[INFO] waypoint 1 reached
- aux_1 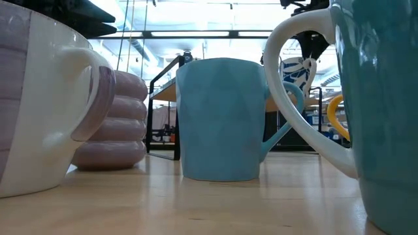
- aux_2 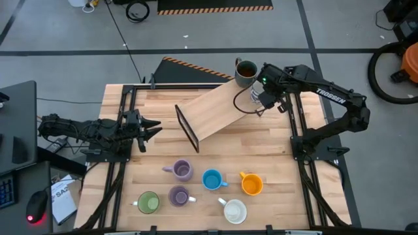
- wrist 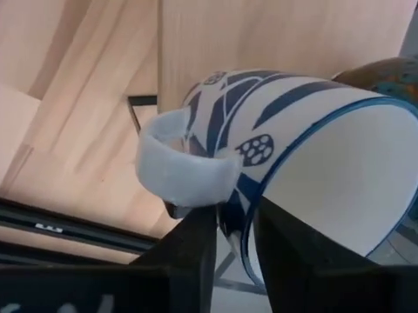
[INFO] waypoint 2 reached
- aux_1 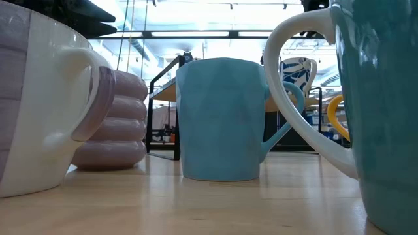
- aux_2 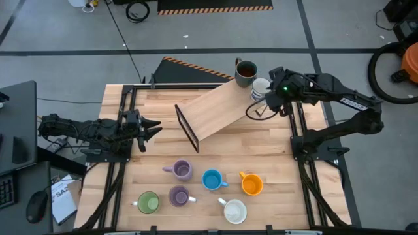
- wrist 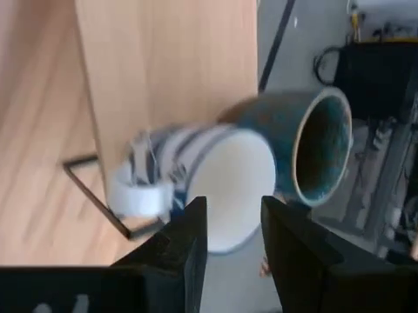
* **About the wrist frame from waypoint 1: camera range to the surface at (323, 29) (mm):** 197
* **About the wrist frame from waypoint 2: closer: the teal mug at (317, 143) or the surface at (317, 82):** teal mug at (317, 143)
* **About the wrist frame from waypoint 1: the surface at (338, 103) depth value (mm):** 91
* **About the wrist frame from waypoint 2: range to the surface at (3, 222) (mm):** 317
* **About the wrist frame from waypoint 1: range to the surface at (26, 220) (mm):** 304
